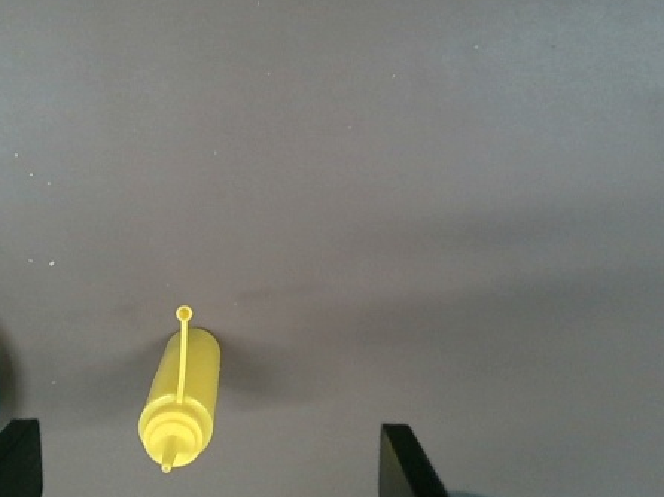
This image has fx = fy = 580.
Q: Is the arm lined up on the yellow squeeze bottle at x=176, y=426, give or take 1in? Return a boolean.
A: false
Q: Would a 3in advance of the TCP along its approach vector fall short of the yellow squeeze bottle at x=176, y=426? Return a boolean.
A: true
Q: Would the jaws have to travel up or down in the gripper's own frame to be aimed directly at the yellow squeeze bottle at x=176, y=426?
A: down
